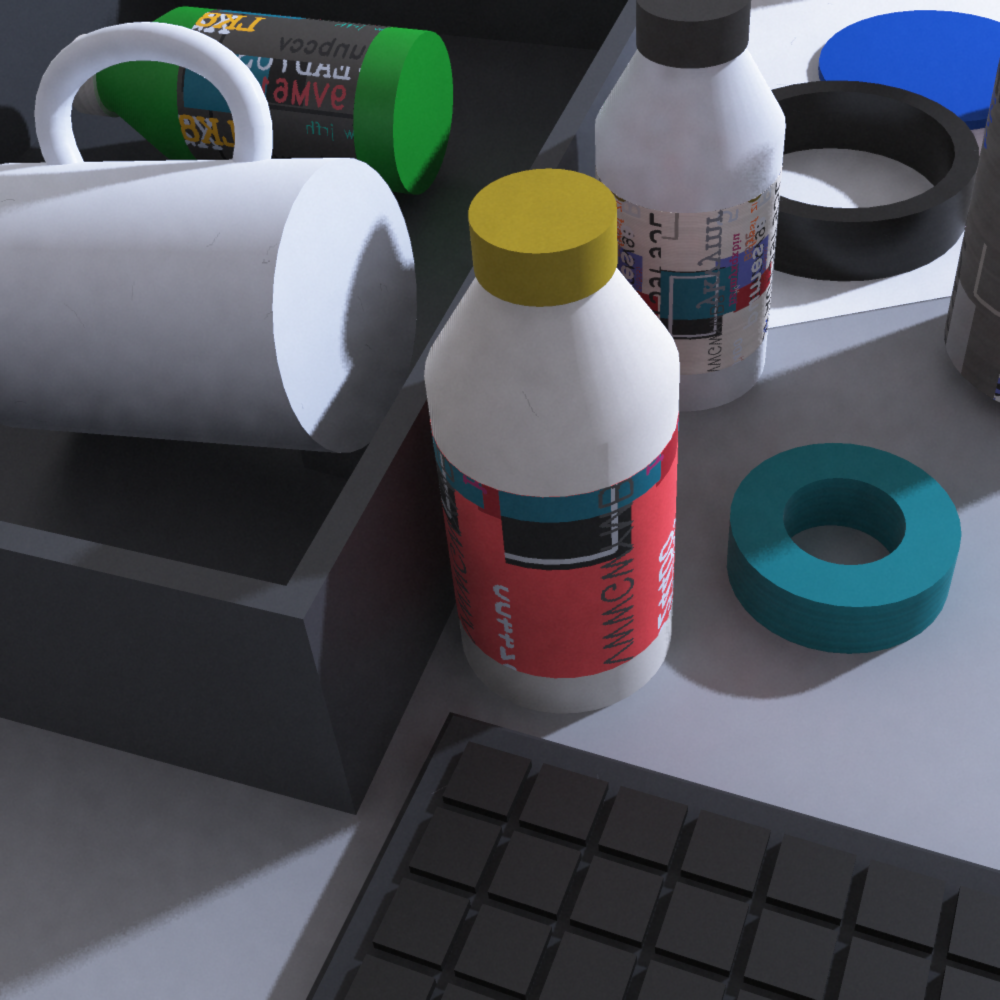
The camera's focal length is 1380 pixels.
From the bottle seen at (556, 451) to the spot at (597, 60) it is 7.8 inches.
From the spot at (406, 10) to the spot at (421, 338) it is 8.6 inches.
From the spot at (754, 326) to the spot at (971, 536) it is 3.5 inches.
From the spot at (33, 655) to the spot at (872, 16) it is 17.9 inches.
